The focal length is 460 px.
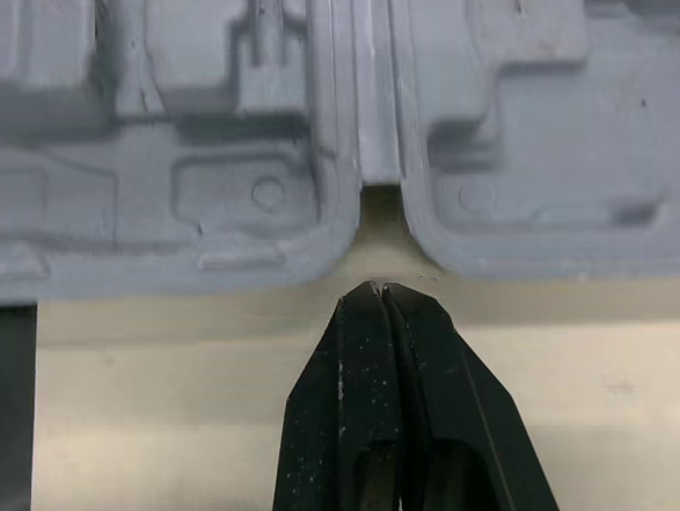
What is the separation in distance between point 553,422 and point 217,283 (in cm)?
7.9

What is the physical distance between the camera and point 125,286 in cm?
8.0

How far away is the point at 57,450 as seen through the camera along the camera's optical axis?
95 millimetres

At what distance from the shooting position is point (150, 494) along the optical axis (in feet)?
0.315

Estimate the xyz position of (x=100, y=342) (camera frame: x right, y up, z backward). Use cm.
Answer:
(-5.3, -1.9, -9.9)

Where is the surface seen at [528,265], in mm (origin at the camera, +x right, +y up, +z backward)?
(36, -2, -86)

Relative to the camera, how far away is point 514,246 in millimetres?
88

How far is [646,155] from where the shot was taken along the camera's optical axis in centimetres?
10.3

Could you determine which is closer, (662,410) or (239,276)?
(239,276)

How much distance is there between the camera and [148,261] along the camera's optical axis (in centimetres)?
8.1

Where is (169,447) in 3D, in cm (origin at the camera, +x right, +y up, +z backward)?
(-3.7, -4.2, -9.7)

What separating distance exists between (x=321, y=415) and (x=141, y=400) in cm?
5.5

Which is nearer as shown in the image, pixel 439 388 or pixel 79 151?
pixel 439 388

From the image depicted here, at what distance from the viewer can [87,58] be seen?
91 mm

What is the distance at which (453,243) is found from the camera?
84 millimetres

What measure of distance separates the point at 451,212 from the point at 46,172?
0.288ft

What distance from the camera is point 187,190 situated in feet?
0.324

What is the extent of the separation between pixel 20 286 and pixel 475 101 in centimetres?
9.4

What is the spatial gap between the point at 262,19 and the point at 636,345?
109mm

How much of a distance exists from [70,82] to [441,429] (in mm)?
95

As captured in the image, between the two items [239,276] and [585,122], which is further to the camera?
[585,122]
